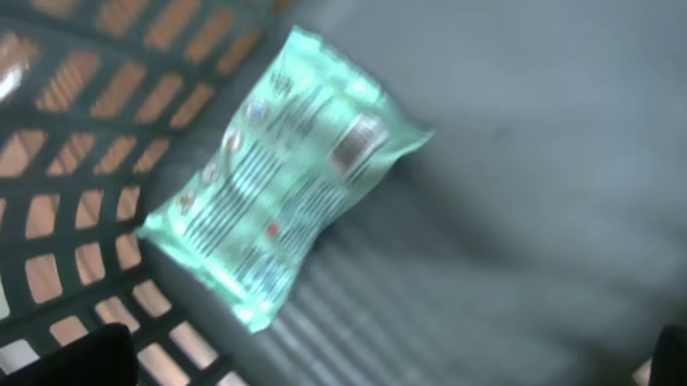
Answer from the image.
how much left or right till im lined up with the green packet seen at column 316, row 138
Left by 3.3 centimeters.
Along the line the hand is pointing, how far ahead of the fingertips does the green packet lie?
About 14.3 centimeters.
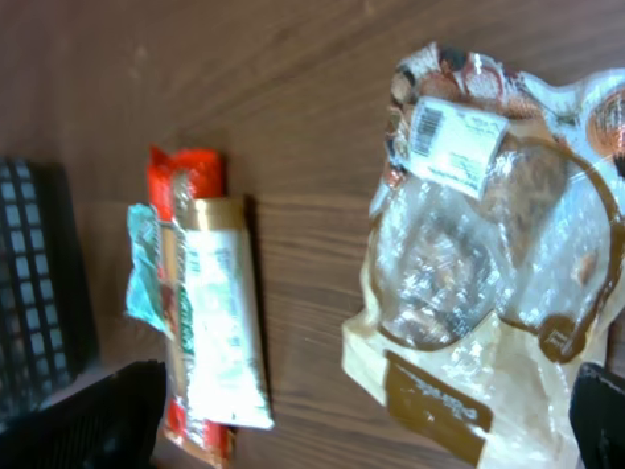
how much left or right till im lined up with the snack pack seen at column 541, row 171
Right by 7.8 centimeters.
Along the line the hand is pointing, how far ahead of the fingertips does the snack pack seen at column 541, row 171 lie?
About 11.3 centimeters.
